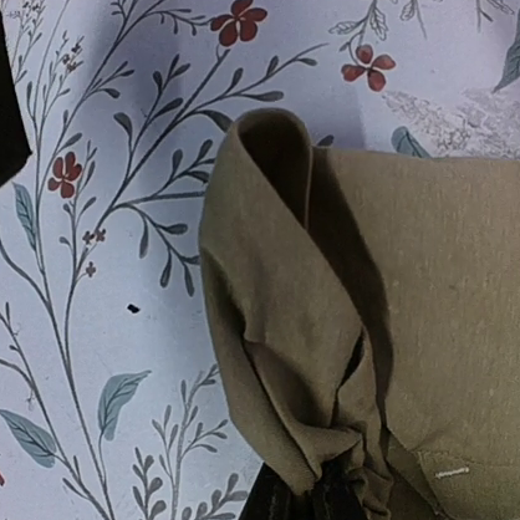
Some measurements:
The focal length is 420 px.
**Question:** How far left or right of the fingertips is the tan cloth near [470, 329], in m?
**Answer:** 0.038 to the right

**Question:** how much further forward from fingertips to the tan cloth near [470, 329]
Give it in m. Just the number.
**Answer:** 0.011

